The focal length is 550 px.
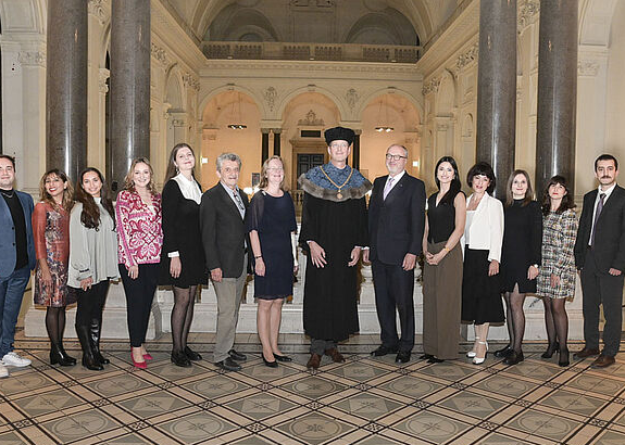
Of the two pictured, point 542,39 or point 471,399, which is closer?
point 471,399

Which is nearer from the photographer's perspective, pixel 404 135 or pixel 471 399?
pixel 471 399

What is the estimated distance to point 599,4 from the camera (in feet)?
41.2

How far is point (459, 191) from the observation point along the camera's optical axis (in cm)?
540

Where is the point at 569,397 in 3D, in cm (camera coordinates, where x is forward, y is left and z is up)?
(470, -215, -147)

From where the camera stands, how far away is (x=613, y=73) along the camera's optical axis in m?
13.2

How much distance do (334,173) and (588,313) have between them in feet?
9.89

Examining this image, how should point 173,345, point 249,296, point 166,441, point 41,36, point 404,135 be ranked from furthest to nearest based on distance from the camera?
point 404,135 → point 41,36 → point 249,296 → point 173,345 → point 166,441

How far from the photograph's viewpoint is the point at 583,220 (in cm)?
569

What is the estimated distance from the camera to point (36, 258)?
517 centimetres

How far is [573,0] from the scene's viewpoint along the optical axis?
24.2ft

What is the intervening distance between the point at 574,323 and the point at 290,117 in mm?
24772

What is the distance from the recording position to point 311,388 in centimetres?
485

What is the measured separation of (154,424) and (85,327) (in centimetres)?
155

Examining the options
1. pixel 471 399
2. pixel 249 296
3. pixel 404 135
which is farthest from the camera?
pixel 404 135

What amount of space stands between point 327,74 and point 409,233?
2199 cm

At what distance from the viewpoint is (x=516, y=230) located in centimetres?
551

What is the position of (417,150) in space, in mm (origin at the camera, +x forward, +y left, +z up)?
(28929, -5492, 3770)

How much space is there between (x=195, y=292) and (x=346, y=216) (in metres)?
1.65

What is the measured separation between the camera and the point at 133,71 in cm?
691

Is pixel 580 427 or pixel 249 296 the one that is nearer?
pixel 580 427

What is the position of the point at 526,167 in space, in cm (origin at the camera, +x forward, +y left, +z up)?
(1428, -549, 141)

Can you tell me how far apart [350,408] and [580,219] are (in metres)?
3.14
